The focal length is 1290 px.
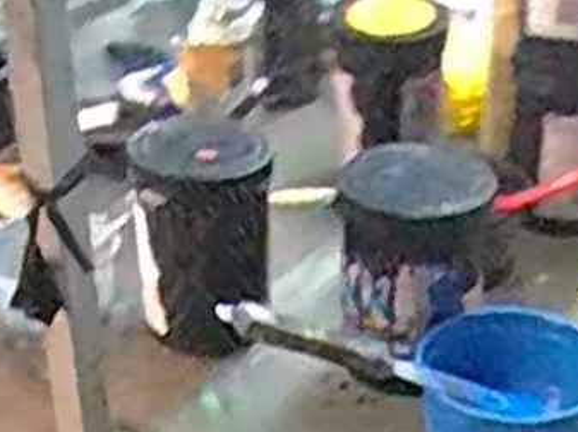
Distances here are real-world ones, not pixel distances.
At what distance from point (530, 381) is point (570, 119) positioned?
30.5 cm

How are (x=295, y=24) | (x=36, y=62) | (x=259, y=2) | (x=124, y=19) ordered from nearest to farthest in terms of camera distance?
(x=36, y=62) < (x=259, y=2) < (x=295, y=24) < (x=124, y=19)

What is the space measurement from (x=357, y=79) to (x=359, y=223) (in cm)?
29.6

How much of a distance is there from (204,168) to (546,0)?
1.150 ft

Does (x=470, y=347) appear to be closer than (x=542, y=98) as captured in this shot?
Yes

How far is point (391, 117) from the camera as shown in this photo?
1237 mm

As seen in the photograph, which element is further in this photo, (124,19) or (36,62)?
(124,19)

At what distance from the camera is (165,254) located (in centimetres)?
99.7

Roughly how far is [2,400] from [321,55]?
526 millimetres

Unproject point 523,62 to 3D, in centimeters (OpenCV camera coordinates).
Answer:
(20.3, -13.3, 114.2)

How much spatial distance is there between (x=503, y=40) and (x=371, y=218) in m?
0.307

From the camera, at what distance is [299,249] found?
112.2 centimetres

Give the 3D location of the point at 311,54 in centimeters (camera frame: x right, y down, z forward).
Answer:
(2.3, -17.0, 136.5)

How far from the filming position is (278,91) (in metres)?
1.349

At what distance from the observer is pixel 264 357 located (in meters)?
0.983

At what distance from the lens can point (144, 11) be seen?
1.761 meters

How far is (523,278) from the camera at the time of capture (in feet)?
3.655

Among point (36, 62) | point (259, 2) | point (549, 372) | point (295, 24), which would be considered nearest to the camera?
point (36, 62)

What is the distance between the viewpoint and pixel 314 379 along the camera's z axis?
94.5 cm

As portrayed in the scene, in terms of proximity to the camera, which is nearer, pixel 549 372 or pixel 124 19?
pixel 549 372

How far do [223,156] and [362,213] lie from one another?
110mm

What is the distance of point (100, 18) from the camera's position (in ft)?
5.534

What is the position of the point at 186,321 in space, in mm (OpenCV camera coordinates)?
(-82, 84, 1026)
